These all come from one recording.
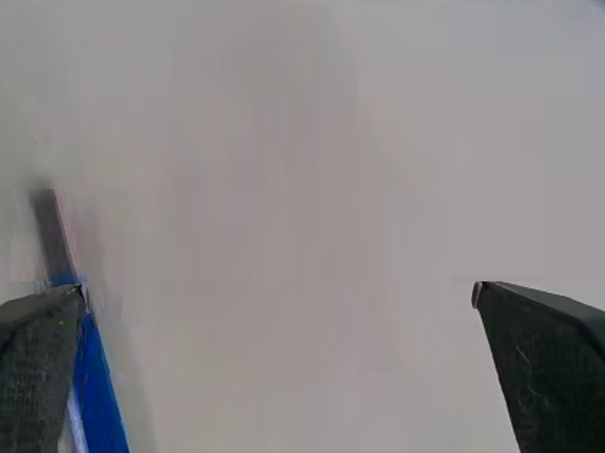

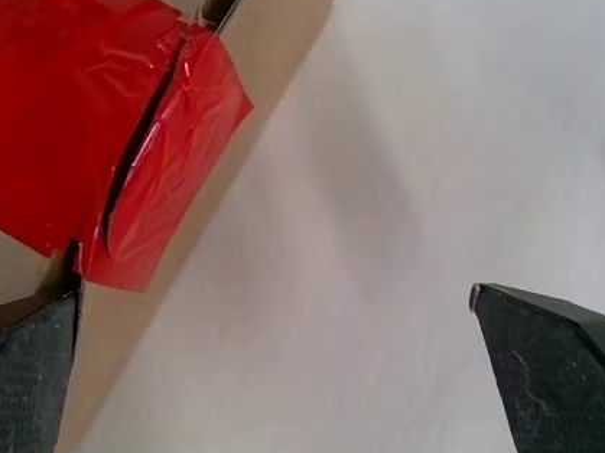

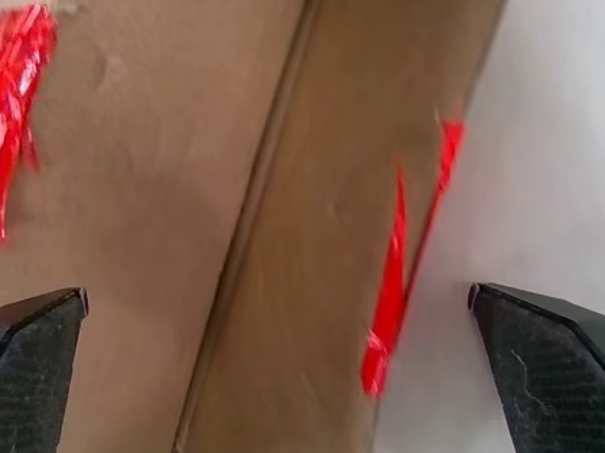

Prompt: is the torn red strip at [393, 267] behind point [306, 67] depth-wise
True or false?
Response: False

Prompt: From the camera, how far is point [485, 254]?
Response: 0.105 meters

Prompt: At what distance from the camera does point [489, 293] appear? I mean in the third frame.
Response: 0.096 meters

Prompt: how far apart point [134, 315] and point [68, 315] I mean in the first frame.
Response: 0.083 meters

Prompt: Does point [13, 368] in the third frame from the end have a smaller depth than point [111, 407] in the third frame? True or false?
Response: True

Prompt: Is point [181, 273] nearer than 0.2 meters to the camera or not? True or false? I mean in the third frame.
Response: True

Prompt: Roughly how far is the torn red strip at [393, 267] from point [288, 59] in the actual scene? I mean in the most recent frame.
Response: 0.068 meters

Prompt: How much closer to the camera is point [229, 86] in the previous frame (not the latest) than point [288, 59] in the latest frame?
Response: 0.034 meters

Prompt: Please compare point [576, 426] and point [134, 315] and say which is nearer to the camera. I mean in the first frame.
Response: Point [576, 426]

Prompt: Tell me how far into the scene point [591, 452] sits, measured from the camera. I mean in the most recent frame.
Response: 0.070 meters

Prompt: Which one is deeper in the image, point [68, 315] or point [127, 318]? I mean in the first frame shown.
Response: Point [127, 318]

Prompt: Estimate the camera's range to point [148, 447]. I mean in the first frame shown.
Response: 0.152 meters

